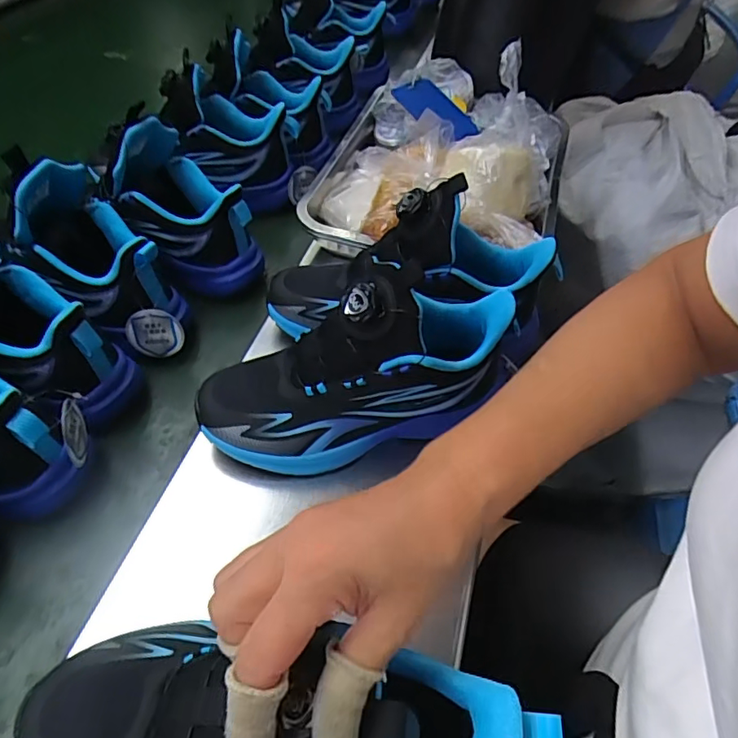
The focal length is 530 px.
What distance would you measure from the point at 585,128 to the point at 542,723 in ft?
2.986

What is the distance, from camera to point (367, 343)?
36.6cm

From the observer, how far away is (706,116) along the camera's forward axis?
967mm

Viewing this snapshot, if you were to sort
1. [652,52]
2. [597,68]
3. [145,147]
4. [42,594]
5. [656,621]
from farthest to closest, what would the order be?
1. [652,52]
2. [597,68]
3. [145,147]
4. [42,594]
5. [656,621]

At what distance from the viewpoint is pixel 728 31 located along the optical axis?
1614 millimetres

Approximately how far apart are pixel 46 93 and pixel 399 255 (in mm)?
813

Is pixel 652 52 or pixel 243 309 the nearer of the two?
pixel 243 309

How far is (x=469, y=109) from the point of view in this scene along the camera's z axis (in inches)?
26.64

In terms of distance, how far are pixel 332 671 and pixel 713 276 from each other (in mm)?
248

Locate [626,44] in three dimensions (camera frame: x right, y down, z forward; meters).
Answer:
(0.519, -0.653, 1.071)

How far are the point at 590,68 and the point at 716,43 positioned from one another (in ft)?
3.174

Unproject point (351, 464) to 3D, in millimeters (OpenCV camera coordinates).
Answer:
(-14, 77, 426)

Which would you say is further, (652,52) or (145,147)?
(652,52)

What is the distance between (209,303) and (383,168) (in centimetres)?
23.0

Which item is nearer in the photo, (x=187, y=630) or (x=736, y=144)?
(x=187, y=630)

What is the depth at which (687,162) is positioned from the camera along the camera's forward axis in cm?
92.1

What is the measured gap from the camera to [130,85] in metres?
0.888

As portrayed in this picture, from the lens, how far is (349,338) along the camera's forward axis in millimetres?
369

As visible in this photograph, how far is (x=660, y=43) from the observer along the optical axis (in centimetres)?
115.0

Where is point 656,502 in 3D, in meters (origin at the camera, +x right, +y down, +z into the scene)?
(0.558, 0.259, 1.031)

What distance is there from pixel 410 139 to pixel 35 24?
0.643 meters

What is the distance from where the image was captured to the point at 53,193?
459 millimetres

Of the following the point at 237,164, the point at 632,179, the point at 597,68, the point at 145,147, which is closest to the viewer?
the point at 145,147
